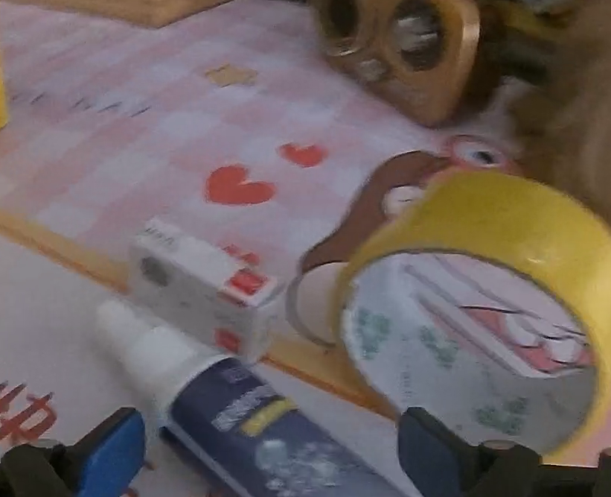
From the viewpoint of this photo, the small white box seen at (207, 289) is 0.17 meters away.
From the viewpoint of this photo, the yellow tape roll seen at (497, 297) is 0.23 meters away.
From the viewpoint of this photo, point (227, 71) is 0.36 meters away.
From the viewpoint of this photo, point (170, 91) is 0.33 meters away.
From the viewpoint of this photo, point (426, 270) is 0.24 meters away.
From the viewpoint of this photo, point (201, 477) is 0.15 meters away.
